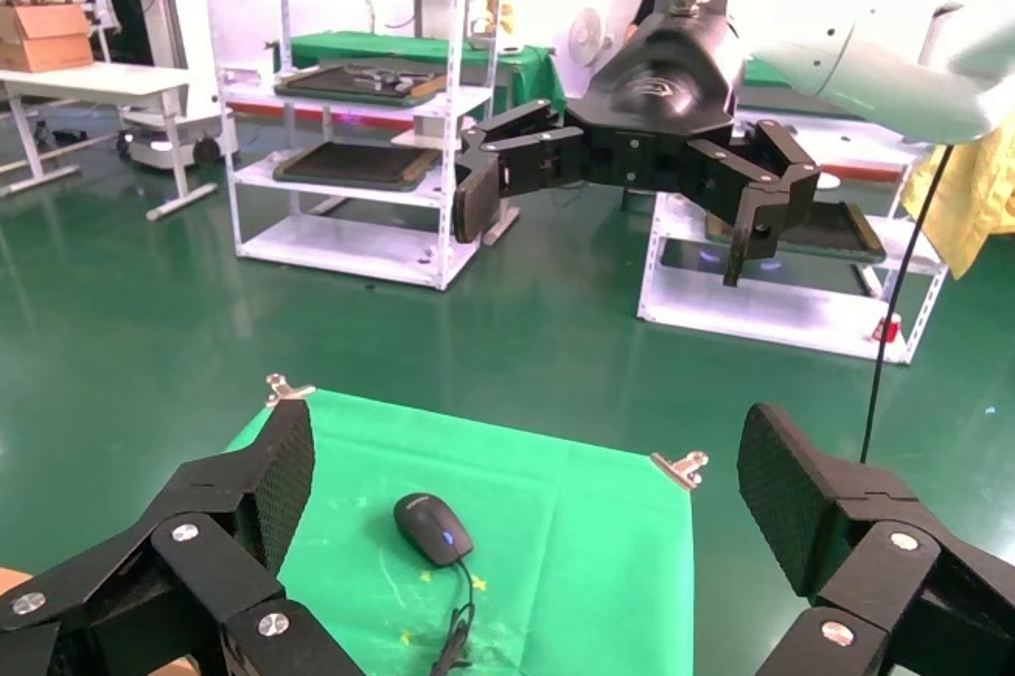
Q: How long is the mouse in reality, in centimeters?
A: 8.9 centimetres
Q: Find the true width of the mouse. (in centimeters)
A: 5.2 centimetres
